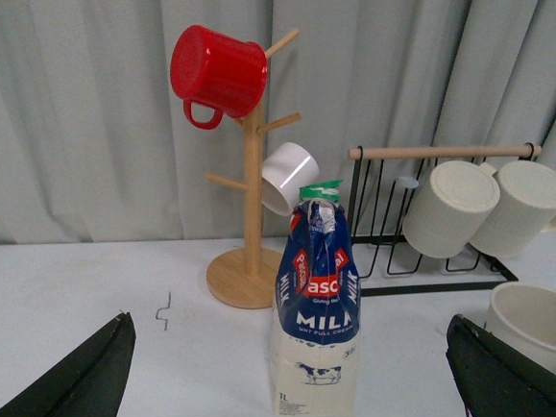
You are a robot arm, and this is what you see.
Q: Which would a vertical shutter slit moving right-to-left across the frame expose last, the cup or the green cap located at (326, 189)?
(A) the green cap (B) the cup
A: B
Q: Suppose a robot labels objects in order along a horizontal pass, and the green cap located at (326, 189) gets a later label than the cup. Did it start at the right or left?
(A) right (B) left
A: B
